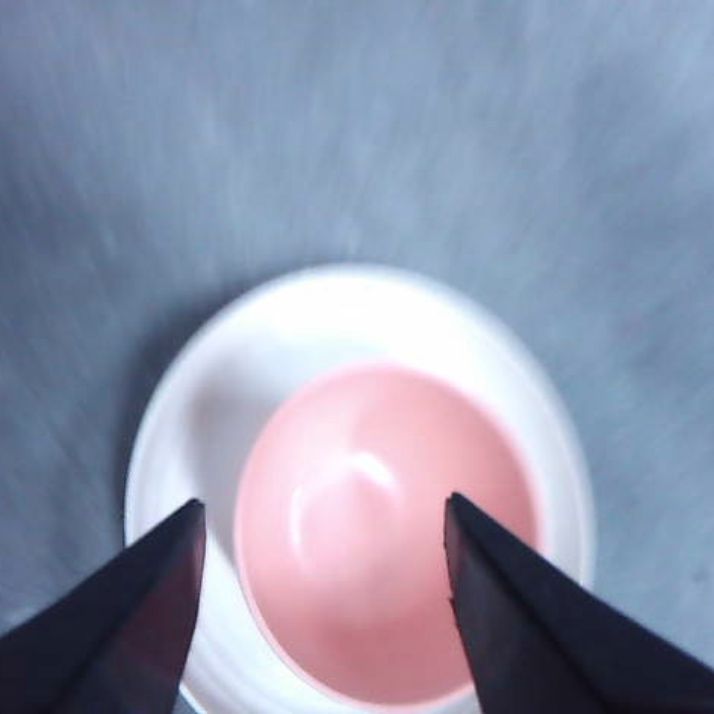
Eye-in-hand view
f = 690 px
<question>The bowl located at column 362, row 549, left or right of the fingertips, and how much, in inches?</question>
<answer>0.6 in to the right</answer>
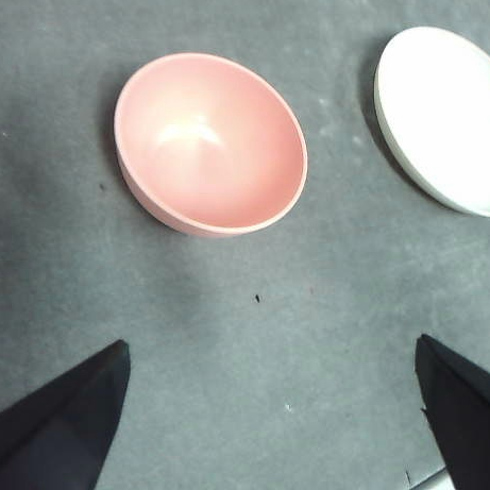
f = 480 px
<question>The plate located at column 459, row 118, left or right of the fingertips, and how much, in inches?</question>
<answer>7.4 in to the right</answer>
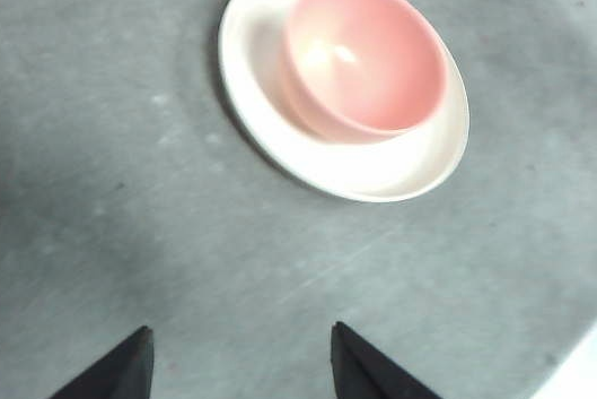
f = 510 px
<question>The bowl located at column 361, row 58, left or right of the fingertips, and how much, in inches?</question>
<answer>3.6 in to the right</answer>
